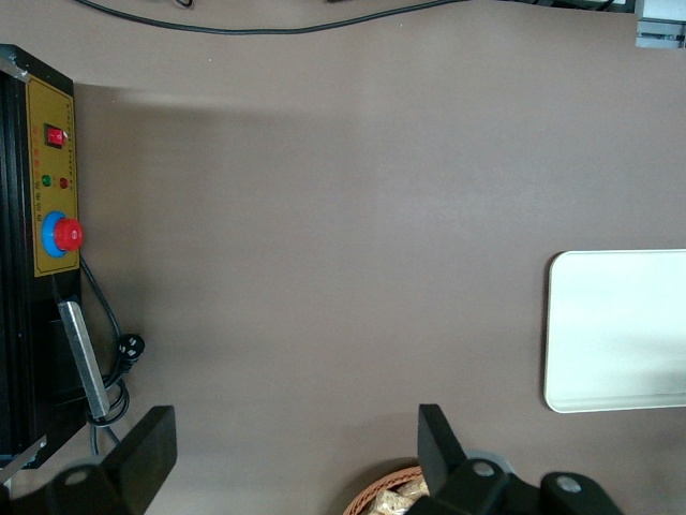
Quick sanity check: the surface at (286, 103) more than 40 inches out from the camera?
Nope
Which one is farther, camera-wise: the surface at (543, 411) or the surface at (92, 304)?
The surface at (543, 411)
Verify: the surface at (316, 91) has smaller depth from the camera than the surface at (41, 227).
Nope
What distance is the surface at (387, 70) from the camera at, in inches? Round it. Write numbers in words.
Twenty-three inches
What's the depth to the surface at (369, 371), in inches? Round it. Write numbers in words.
Twenty-five inches
